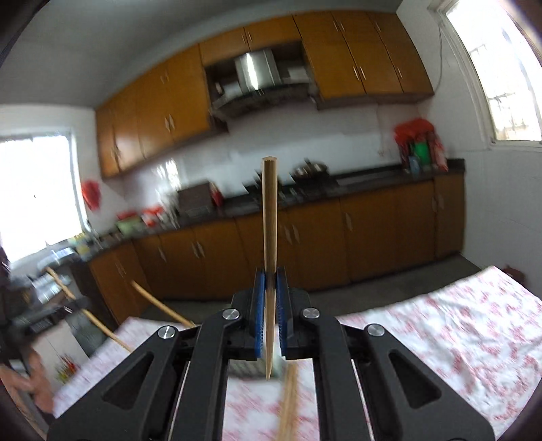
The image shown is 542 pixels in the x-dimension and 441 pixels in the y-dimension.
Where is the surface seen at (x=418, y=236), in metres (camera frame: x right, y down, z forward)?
(1.131, 0.128, 1.306)

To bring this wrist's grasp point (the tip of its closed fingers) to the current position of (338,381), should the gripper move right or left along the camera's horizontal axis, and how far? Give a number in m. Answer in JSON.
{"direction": "right", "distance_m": 0.018}

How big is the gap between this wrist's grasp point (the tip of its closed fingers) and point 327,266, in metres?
1.430

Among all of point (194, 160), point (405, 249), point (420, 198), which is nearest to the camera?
point (420, 198)

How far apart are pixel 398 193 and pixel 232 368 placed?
1436mm

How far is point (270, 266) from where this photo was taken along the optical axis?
0.108 metres

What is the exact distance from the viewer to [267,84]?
1323 millimetres

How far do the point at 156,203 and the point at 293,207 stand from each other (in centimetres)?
169.6

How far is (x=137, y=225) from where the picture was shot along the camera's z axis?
2045mm

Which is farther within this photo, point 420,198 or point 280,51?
point 280,51

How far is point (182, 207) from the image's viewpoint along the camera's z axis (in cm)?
205.6

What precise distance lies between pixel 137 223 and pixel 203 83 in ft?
5.406

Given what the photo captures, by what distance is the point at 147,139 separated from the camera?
64.76 inches

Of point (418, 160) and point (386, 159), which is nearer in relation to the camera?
point (418, 160)

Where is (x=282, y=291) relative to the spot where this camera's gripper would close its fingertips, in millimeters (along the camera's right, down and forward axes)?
(4, -3, -35)

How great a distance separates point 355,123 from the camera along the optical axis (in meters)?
1.696

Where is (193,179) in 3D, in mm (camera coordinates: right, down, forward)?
(-805, -424, 2058)

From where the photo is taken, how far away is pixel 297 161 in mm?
1865

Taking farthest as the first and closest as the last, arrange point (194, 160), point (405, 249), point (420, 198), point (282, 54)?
point (194, 160), point (282, 54), point (405, 249), point (420, 198)

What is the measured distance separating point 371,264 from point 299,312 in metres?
1.556

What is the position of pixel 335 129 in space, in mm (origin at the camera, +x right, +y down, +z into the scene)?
(600, -841, 1739)

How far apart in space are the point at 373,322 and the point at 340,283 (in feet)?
3.827

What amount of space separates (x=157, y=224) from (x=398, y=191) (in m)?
2.161

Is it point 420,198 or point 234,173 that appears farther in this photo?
point 234,173

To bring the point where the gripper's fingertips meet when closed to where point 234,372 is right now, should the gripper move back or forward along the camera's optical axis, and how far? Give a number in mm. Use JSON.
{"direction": "forward", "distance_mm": 188}

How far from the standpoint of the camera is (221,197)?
198.3 centimetres

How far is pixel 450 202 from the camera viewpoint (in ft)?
3.909
